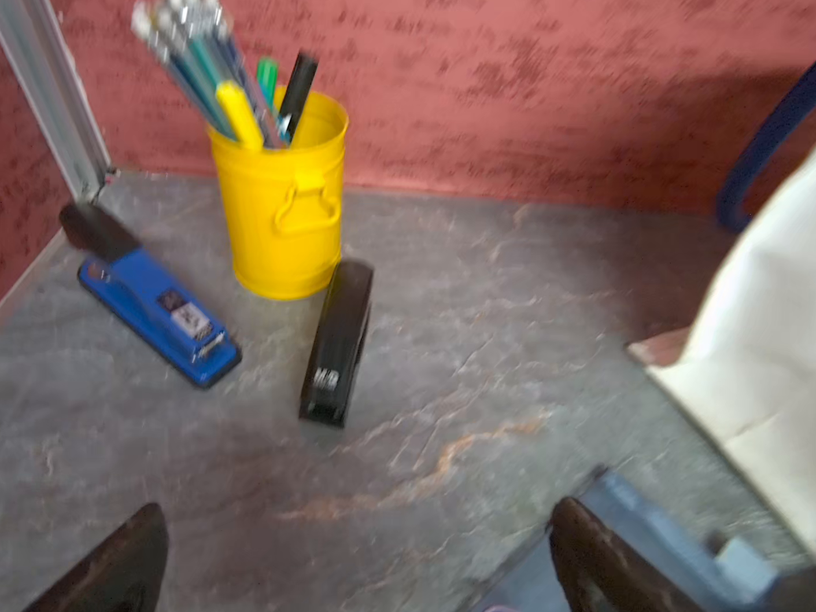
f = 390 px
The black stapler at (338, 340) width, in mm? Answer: 30 millimeters
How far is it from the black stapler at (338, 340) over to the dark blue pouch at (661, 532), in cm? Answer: 20.6 centimeters
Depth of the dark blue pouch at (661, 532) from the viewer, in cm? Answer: 21.5 centimeters
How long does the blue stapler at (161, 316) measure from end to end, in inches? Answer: 6.0 inches
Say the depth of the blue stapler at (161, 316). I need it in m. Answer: 0.236 meters
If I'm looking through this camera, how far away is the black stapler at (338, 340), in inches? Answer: 9.3 inches
